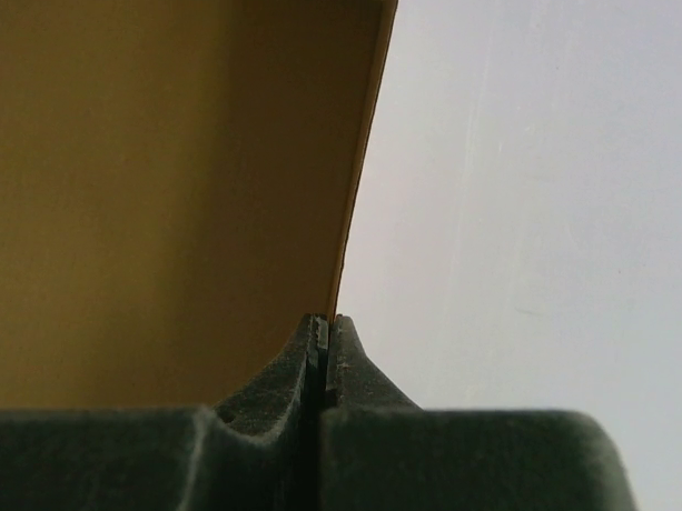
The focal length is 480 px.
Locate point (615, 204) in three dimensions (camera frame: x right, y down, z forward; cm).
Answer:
(28.2, -5.2, 48.9)

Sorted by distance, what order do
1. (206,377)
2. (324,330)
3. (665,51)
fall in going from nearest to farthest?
(324,330), (206,377), (665,51)

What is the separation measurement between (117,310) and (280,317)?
0.073 meters

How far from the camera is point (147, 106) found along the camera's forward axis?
21.6 centimetres

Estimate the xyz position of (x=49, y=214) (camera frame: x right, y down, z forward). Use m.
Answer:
(-0.129, -0.018, 0.215)

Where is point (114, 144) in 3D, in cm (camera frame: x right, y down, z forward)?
(-10.1, -4.9, 21.6)

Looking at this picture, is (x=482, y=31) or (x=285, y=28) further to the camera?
(x=482, y=31)

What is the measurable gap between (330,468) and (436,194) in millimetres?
526

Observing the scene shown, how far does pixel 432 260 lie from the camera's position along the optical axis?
55.0 centimetres

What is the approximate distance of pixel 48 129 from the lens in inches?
8.49

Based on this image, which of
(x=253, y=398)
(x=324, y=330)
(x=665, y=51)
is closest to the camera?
(x=253, y=398)

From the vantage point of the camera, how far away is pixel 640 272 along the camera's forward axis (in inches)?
19.28

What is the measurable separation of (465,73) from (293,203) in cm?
38.2

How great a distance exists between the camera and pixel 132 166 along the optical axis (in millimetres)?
215

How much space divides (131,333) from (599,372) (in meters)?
0.488

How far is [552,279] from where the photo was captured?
1.698 feet

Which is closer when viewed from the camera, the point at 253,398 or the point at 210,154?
the point at 253,398

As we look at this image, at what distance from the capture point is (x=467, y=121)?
0.521 meters

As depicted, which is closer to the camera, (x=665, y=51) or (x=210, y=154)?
(x=210, y=154)

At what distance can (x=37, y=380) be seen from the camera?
211 millimetres

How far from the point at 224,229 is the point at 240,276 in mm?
22

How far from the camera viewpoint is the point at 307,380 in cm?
9.0

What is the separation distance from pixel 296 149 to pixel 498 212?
1.198ft
